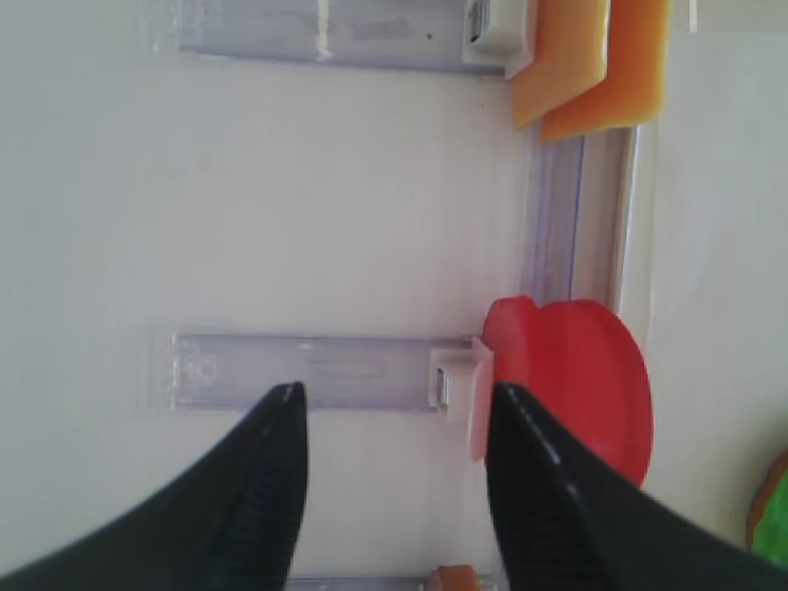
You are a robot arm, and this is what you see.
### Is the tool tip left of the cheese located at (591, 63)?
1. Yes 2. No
1

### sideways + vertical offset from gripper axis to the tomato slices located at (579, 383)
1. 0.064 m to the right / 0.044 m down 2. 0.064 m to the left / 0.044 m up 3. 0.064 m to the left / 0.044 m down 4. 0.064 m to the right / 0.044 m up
1

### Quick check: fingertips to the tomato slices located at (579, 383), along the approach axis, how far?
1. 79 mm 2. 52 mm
1

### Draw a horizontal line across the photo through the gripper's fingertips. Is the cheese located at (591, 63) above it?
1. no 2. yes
2

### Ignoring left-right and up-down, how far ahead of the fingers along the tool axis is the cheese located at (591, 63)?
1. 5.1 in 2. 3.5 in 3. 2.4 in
2

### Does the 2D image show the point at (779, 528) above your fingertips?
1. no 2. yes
1

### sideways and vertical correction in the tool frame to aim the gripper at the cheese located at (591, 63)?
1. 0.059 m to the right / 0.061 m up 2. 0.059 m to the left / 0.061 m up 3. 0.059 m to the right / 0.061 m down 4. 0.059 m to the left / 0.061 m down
1

